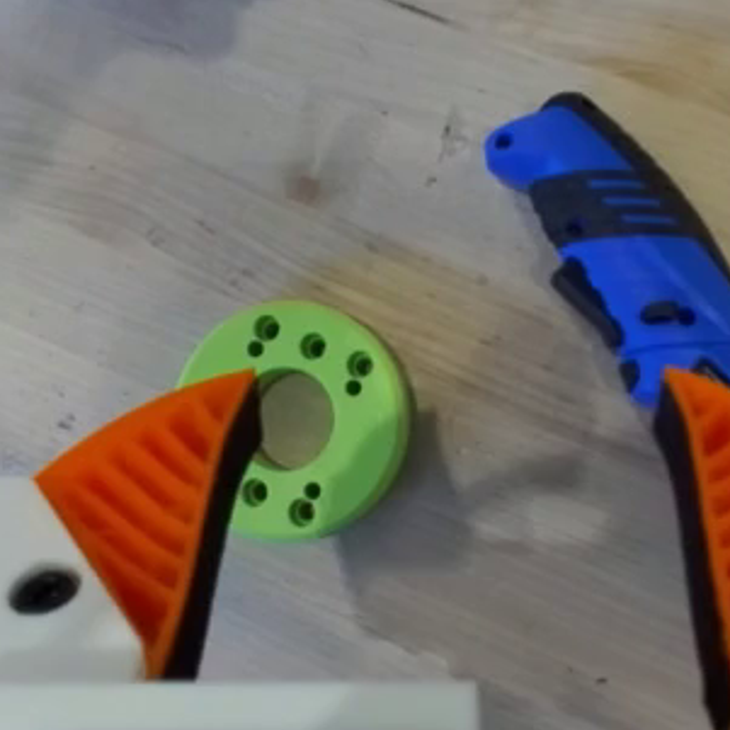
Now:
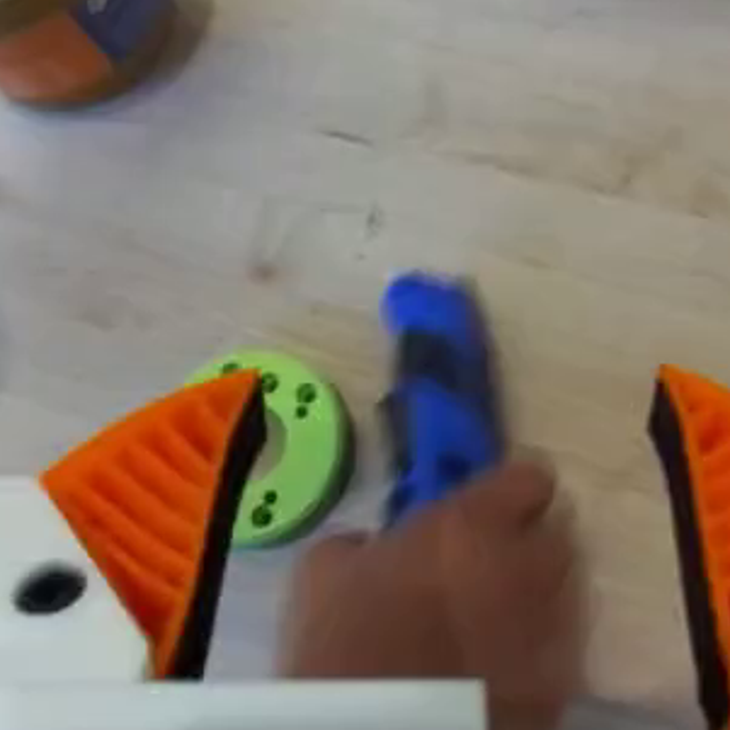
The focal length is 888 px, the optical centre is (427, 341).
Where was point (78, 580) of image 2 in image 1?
on the gripper
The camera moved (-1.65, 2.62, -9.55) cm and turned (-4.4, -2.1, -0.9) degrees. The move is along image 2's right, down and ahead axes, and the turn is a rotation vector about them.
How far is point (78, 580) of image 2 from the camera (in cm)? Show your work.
Match in image 1: it moves with the camera, so can't triangulate
Estimated depth ≈ 12.0 cm
